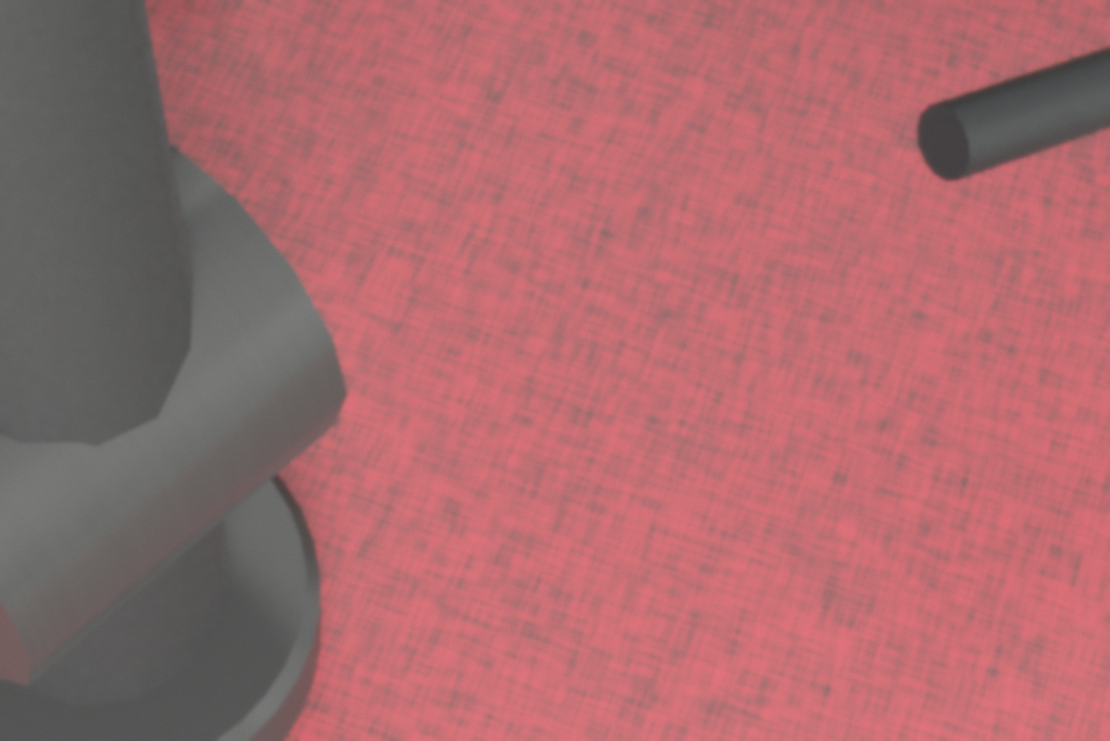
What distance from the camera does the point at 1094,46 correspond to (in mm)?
883

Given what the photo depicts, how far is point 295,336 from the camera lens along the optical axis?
609 mm

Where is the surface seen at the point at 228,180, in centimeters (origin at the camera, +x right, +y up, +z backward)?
(-10.6, 6.2, -82.9)

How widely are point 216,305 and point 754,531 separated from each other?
0.236 metres

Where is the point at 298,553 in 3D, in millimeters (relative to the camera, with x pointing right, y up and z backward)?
(-73, -52, -723)

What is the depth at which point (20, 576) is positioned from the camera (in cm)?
57.5

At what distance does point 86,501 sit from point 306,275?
0.240 metres

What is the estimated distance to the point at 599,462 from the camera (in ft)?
2.575

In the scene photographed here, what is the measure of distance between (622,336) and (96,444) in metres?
0.262

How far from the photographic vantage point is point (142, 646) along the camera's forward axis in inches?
26.52

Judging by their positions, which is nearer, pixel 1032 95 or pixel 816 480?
pixel 1032 95

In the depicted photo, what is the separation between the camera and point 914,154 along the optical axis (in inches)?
33.61

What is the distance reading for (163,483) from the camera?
0.594 metres

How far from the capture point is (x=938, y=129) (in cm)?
68.8

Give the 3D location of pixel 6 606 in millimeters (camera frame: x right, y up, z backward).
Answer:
(-123, -53, -574)

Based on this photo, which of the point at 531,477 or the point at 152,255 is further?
the point at 531,477

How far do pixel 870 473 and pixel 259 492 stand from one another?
191 mm

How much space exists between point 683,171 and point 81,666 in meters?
0.279

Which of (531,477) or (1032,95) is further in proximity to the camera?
(531,477)

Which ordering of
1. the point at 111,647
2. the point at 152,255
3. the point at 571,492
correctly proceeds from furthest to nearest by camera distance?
the point at 571,492 > the point at 111,647 > the point at 152,255

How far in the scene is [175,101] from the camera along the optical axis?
33.23 inches

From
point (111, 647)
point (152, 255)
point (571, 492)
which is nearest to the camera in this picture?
point (152, 255)

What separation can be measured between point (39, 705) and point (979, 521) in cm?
28.9
